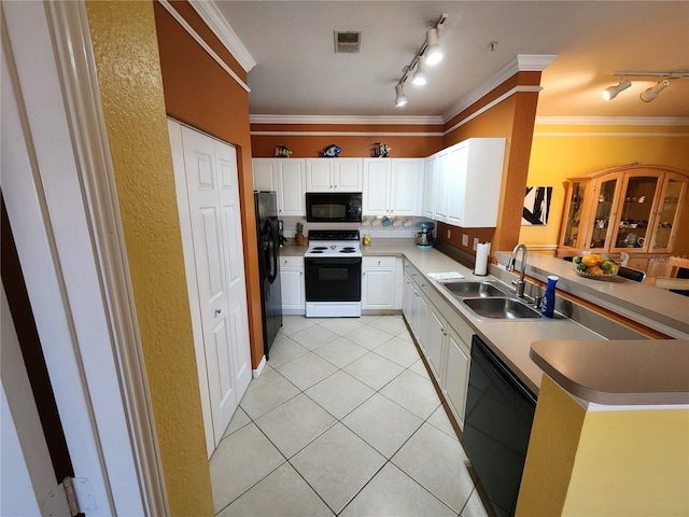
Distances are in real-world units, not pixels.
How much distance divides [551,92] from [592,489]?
3.35 m

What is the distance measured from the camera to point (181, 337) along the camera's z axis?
74 cm

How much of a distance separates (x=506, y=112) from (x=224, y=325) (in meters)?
2.77

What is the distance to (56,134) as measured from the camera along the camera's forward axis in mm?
398

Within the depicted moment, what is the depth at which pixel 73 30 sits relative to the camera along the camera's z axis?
0.41 meters

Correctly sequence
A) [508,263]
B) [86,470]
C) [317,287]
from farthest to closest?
1. [317,287]
2. [508,263]
3. [86,470]

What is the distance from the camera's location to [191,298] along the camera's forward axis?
1.45m

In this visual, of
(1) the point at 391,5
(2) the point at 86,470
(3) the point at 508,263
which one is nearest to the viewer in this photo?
(2) the point at 86,470

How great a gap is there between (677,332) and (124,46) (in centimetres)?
209

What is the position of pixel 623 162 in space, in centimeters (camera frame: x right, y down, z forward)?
(392, -135, 380)

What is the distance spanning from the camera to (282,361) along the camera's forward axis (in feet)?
8.70

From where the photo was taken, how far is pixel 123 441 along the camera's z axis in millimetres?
505

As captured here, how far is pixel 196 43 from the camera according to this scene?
1433 millimetres

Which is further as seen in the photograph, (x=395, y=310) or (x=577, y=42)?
(x=395, y=310)

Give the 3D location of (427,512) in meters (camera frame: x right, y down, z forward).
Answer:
(0.43, 1.31, 1.40)

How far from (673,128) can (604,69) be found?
2831mm

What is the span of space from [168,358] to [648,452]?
1.19 m

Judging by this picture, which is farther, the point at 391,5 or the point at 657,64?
the point at 657,64

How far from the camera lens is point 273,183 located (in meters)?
3.54

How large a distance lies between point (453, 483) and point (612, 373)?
1.35 metres

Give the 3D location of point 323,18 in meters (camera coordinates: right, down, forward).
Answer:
(-0.13, -1.43, 1.62)

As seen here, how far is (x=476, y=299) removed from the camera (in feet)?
6.62
